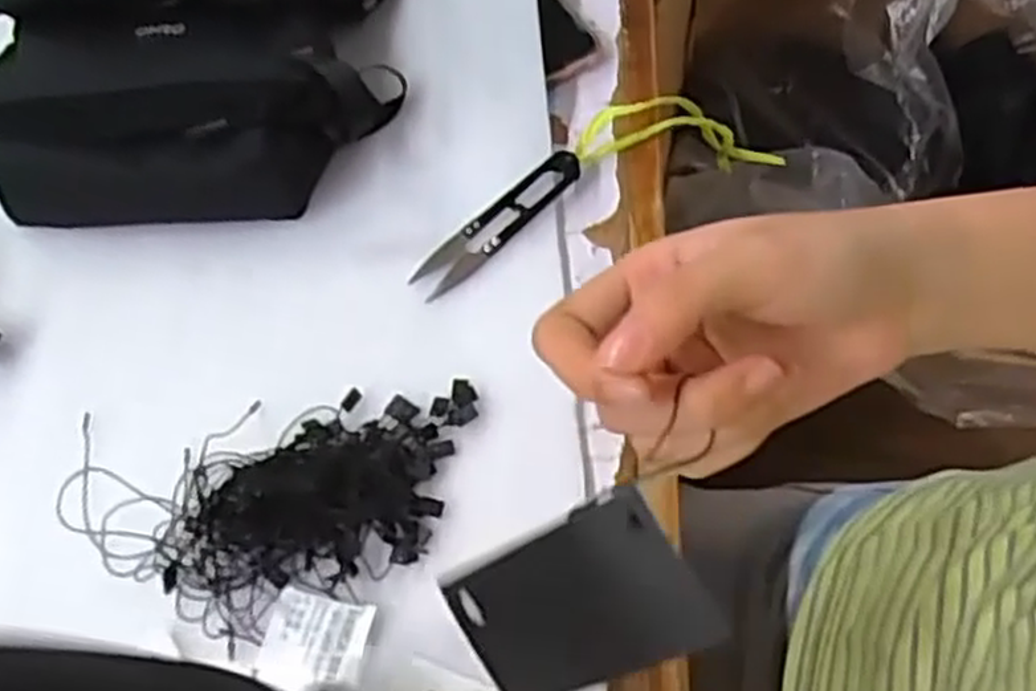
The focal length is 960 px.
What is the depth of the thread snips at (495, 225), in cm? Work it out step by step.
Endpoints: (410, 284), (571, 151)
Actual size ≈ 10.4 cm
Apparent size = √((571 − 410)² + (284 − 151)²) = 209 px
Distance = focal length × actual size ÷ apparent size = 960 × 10.4 ÷ 209 = 47.8 cm
